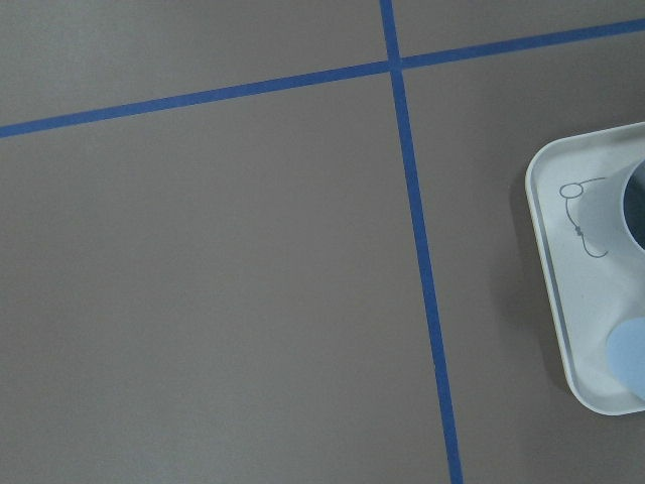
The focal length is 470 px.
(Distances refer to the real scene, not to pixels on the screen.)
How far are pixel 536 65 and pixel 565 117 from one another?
50 millimetres

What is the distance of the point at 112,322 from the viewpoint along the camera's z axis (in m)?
0.406

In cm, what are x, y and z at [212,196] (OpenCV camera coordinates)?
(-9.5, -4.2, 40.2)

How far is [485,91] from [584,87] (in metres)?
0.080

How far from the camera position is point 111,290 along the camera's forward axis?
0.407m

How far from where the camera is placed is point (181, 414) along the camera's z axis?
401mm

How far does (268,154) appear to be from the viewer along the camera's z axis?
15.73 inches

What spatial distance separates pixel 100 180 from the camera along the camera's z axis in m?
0.409

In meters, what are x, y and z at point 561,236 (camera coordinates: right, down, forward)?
(0.193, -0.007, 0.379)

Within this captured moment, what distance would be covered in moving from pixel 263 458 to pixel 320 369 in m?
0.090

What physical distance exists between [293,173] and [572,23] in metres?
0.261

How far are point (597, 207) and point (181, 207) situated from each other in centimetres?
34.1

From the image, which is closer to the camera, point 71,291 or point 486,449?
point 486,449

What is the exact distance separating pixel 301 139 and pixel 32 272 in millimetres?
264

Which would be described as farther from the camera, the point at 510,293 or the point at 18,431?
the point at 18,431

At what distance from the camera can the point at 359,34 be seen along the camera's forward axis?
1.299 ft

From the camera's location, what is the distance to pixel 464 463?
383 mm

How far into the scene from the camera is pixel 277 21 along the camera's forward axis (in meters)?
0.401

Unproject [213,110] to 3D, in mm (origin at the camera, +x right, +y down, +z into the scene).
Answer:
(-95, -116, 403)

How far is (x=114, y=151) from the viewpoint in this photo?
40.9 centimetres

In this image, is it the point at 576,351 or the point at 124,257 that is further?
the point at 124,257
